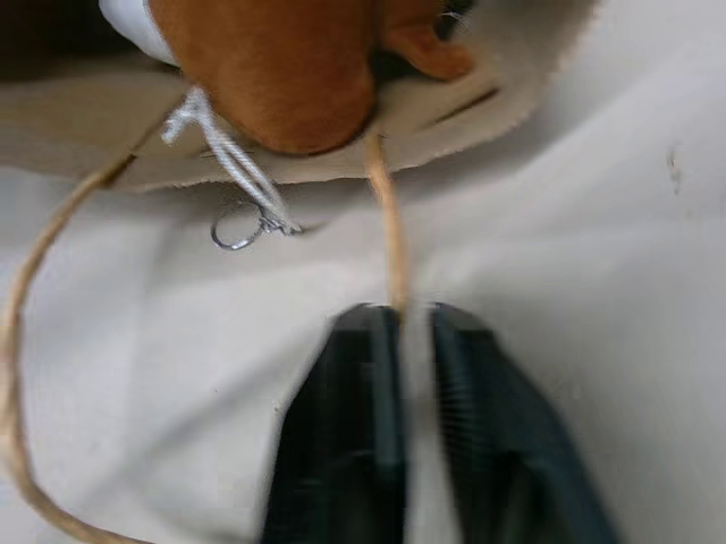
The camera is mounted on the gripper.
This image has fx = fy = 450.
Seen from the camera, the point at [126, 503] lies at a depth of 10.5 centimetres.
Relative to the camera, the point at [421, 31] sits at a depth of 12.3 centimetres.
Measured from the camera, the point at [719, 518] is 8.4 centimetres away.
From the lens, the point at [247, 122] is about 11.9 centimetres away.
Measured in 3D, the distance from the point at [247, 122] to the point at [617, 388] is 11.1 centimetres.
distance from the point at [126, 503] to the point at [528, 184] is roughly 13.4 centimetres
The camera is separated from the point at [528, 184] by 12.9 centimetres.
